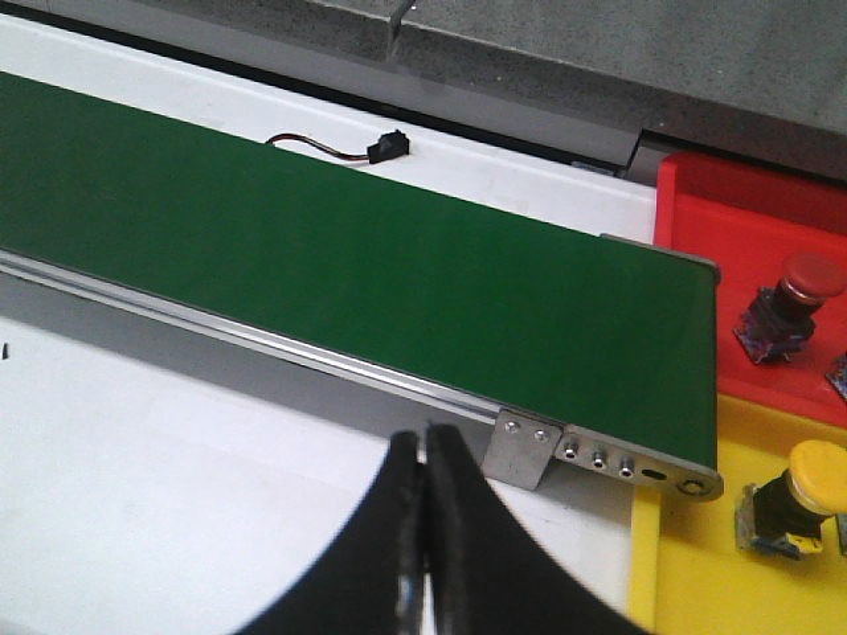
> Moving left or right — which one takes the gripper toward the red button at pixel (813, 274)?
right
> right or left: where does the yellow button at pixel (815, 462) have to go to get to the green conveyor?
left
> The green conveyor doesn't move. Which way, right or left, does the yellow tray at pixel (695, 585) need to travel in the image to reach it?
left
